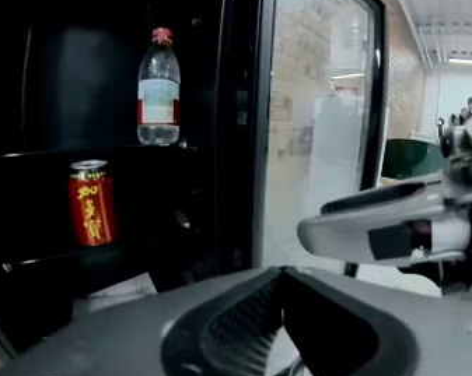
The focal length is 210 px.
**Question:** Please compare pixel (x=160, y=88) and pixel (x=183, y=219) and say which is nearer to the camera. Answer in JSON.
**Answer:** {"value": "pixel (x=160, y=88)"}

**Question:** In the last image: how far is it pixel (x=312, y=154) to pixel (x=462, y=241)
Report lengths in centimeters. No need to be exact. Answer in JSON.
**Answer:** {"value_cm": 30}

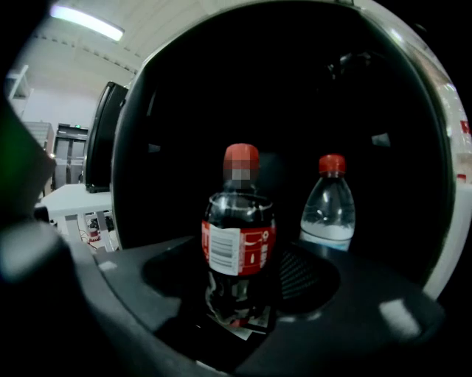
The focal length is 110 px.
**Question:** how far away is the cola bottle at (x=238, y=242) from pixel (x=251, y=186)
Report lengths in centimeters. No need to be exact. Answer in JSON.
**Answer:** {"value_cm": 4}

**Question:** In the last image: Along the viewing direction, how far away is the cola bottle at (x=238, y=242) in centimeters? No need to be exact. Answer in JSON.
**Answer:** {"value_cm": 6}

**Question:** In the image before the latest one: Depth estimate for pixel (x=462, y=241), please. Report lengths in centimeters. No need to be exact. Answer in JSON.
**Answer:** {"value_cm": 7}

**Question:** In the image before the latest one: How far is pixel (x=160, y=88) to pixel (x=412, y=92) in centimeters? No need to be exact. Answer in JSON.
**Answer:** {"value_cm": 387}

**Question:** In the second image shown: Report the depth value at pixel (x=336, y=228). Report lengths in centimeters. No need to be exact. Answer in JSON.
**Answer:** {"value_cm": 8}

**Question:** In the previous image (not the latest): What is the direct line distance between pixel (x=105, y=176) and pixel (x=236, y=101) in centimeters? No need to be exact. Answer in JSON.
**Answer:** {"value_cm": 21}

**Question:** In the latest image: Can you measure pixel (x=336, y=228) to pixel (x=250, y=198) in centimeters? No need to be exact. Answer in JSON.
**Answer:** {"value_cm": 10}

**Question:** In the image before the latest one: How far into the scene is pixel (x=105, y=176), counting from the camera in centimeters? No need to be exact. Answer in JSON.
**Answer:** {"value_cm": 29}

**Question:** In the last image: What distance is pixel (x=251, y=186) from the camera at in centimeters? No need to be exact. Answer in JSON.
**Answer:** {"value_cm": 8}

